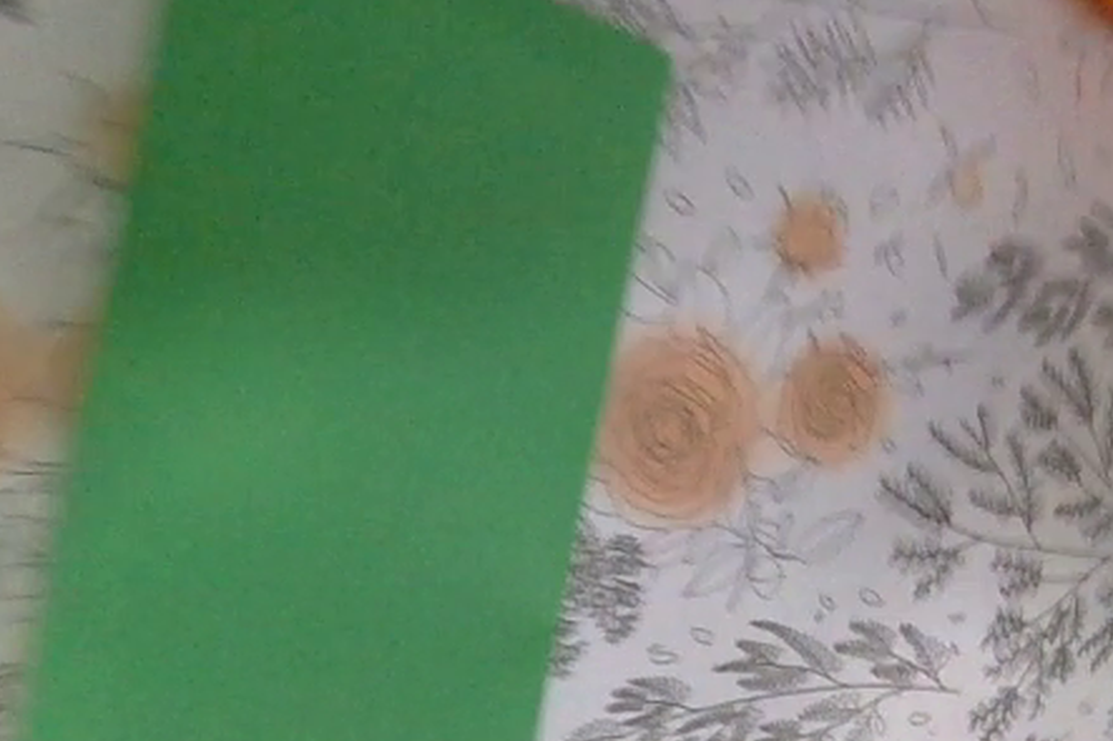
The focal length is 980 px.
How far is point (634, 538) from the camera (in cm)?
20.9
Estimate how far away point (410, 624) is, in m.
0.190
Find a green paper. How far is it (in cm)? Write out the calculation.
Location: (355, 350)
Opposite edges: (82, 434), (572, 531)
Size in pixels = sqrt((572 - 82)**2 + (531 - 434)**2) = 500 px
Real size ~ 9.5 cm
Depth = focal length * real size / size in pixels = 980 * 9.5 / 500 = 18.6 cm
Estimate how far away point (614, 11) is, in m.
0.196
